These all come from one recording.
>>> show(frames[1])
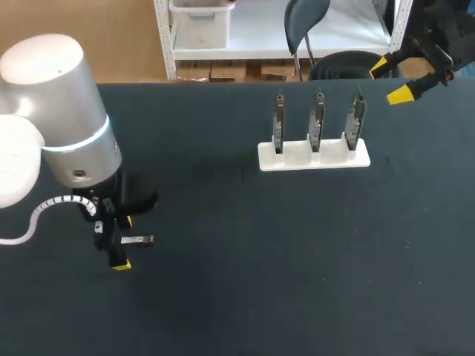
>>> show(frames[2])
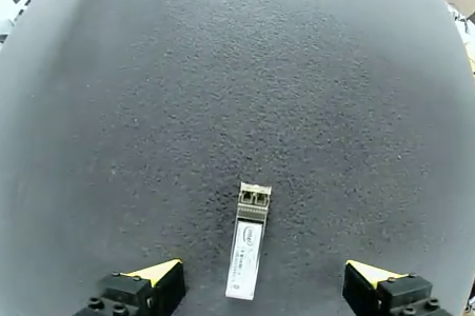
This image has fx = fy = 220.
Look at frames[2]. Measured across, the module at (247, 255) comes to 0.013 m.
